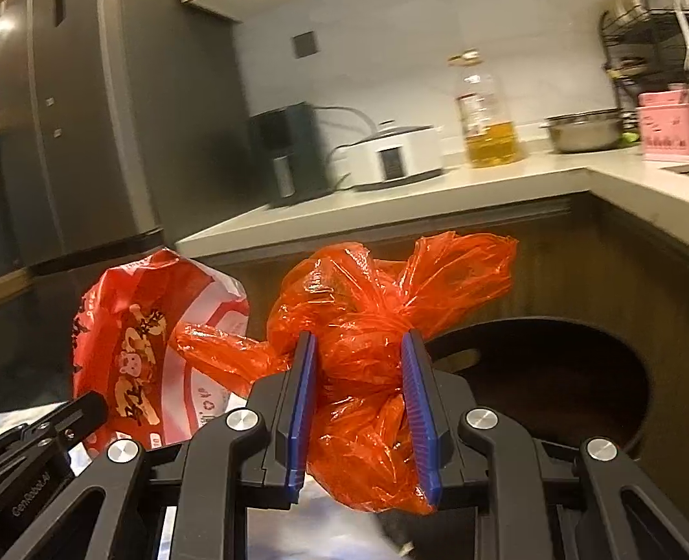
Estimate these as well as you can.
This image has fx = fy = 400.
From the viewpoint of this shot, is the surface at 603,286 under 0.37 m away?
No.
Checking: how far is the surface at 472,127 from my camera right now? In metres, please. Tell me briefly.
Roughly 1.009 m.
How much more remote from the camera is the surface at 191,115 than the surface at 157,404? In metres, please. Answer in a sentence.
The surface at 191,115 sits 0.850 m further back.
What is the Euclidean distance between the surface at 472,127 and the surface at 603,286? In metres, please. Tell me briefly.
~0.563 m
Now find how far the surface at 524,194 is from the surface at 630,26. In metres, please. Tell me briefly.
0.725 m
